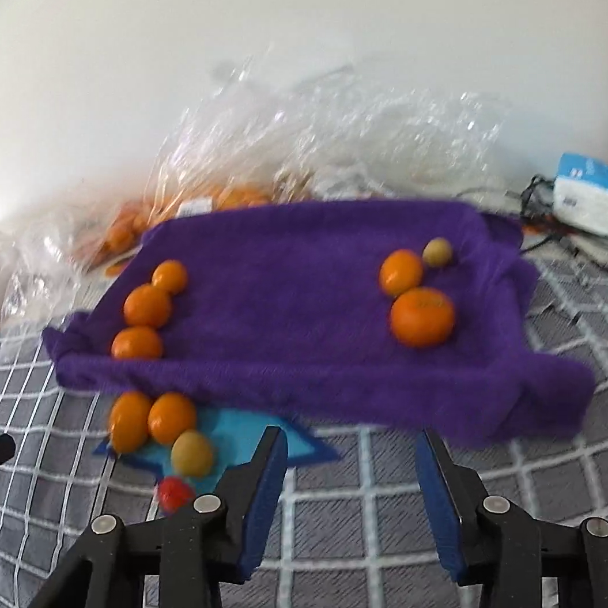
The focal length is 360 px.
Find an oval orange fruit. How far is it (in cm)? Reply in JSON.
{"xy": [422, 319], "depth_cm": 21.8}
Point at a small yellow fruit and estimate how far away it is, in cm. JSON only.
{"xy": [191, 454], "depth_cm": 17.9}
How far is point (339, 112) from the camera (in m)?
0.354
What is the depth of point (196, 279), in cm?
31.1
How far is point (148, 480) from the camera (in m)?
0.187
